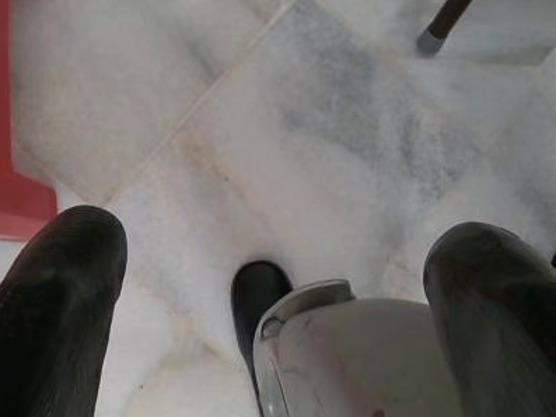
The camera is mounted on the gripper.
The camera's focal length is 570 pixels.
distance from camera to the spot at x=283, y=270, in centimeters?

Roughly 63.5 centimeters.

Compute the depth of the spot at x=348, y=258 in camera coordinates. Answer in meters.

The spot at x=348, y=258 sits about 0.640 meters away.

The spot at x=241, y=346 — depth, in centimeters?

Around 62.0 centimeters.

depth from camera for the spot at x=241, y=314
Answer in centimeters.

Estimated at 61.0 centimeters.

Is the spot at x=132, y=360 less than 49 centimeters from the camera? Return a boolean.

False

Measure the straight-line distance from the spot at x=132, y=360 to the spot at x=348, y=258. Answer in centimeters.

~26.5 centimeters

